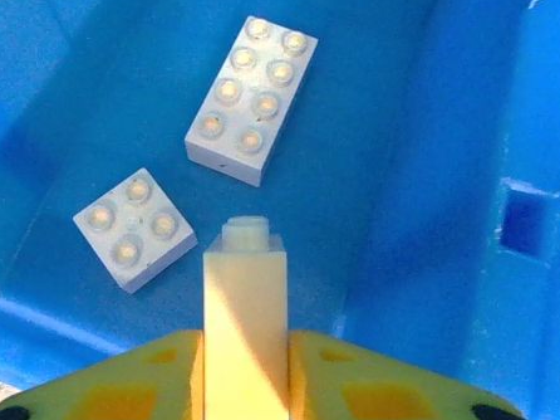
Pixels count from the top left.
Prompt: Tell the distance of the fingers tips to the cream brick. I need it in centimeters. Round it.
Response: About 1 centimeter.

